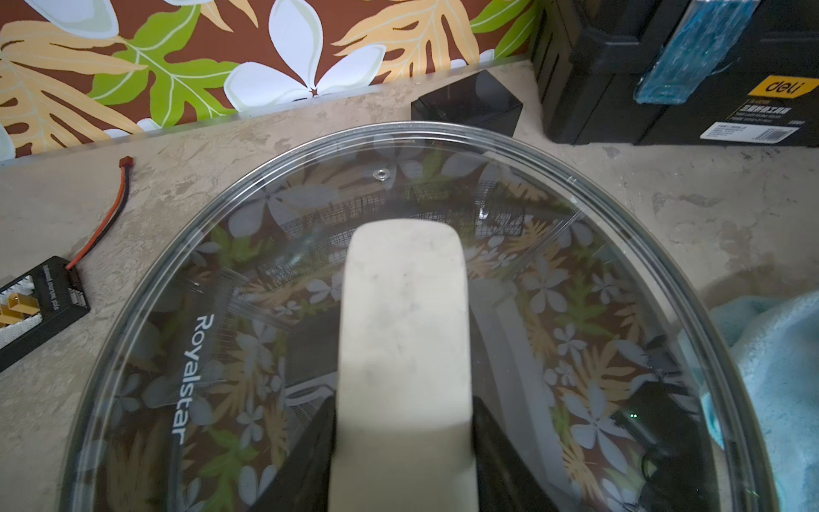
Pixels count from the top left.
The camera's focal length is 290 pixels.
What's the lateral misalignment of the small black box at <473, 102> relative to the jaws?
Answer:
right by 7.2cm
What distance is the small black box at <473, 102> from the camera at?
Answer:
30.8cm
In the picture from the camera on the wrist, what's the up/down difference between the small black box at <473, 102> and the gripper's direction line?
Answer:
up by 8.3cm
